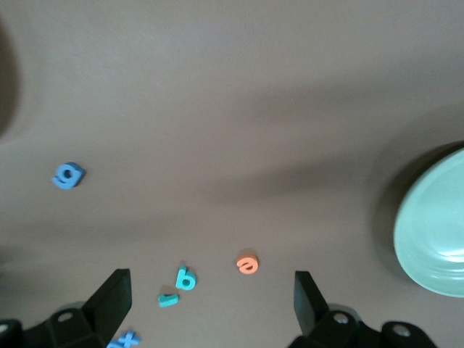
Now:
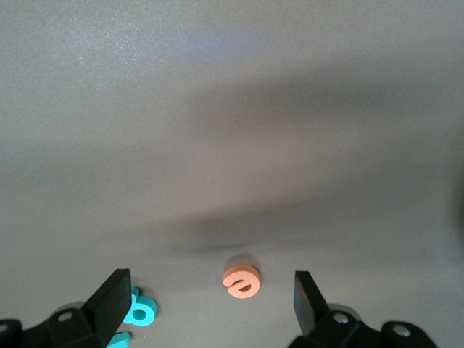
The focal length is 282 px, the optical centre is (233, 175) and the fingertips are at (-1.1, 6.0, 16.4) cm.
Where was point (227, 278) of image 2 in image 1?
[239, 261]
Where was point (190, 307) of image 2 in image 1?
[216, 279]
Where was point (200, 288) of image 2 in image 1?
[222, 267]
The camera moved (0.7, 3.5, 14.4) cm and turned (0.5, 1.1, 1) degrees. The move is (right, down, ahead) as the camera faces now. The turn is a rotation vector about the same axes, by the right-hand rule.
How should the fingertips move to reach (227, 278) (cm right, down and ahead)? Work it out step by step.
Match in image 1: (239, 261)
Lens distortion: small
Without the rotation = (239, 261) rotated by (-0.5, -1.1, -1) degrees = (235, 264)
Disparity in y = 264 − 278 = -14 px
Pixels from centre = 264 − 175 = 89 px
Depth = (focal length × move down − pixels from centre × move ahead) / disparity = (282 × 3.5 − 89 × 14.4) / (-14) = (987 − 1281.6) / (-14) = -294.6 / (-14) = 21.0 cm
Right of the camera = (x − centre x) × depth / focal length = (227 − 233) × 21.0 / 282 = -0.4 cm
Down from the camera = (y − centre y) × depth / focal length = (278 − 175) × 21.0 / 282 = 7.7 cm
Offset = (right, down, depth) − fingertips = (-0.4, 7.7, 21.0) − (-1.1, 6.0, 16.4) = (0.7, 1.7, 4.6) cm
Is that point where the fingertips would close? no
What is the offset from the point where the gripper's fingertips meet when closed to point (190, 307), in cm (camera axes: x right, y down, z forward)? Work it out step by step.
Match in image 1: (216, 279)
Lens distortion: small
Without the rotation = (216, 279) rotated by (-0.5, -1.1, -1) degrees = (212, 282)
Disparity in y = 282 − 307 = -25 px
Pixels from centre = 282 − 175 = 107 px
Depth = (focal length × move down − pixels from centre × move ahead) / disparity = (282 × 3.5 − 107 × 14.4) / (-25) = (987 − 1540.8) / (-25) = -553.8 / (-25) = 22.2 cm
Right of the camera ≈ -3.4 cm
Down from the camera ≈ 10.5 cm
Offset = (right, down, depth) − fingertips = (-3.4, 10.5, 22.2) − (-1.1, 6.0, 16.4) = (-2.3, 4.5, 5.8) cm
Is that point where the fingertips would close? no
